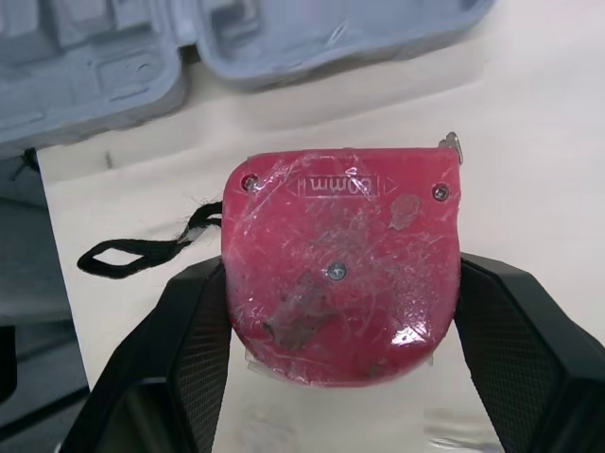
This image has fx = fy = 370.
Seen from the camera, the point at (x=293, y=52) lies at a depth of 15.5 cm.
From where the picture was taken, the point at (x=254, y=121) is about 16.3 cm away.
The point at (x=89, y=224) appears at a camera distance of 16.1 cm.
